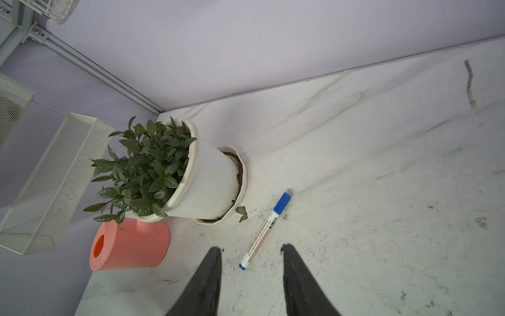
### From the camera's viewpoint, would 'go right of the blue cap at [284, 199]' be a good hint for finding the potted plant?
no

### If a scanner read the photo column by column starting from the left, which would it reach first: the potted plant or the blue cap at [284, 199]?
the potted plant

